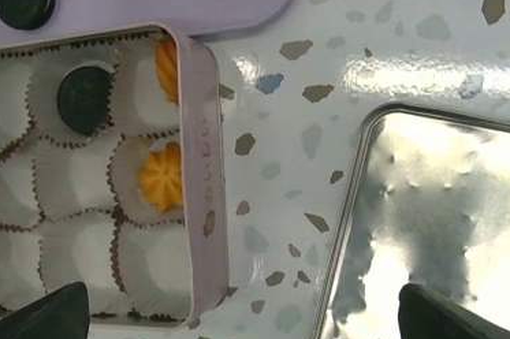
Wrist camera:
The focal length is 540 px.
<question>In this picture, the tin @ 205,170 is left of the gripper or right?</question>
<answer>left</answer>
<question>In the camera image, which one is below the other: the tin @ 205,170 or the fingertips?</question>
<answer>the fingertips</answer>
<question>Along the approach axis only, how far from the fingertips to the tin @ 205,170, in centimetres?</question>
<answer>16.2 cm</answer>
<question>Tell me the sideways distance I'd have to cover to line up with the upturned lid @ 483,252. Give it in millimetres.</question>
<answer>140 mm to the right</answer>
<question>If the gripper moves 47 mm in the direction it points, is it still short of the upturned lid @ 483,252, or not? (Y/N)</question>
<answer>Y</answer>
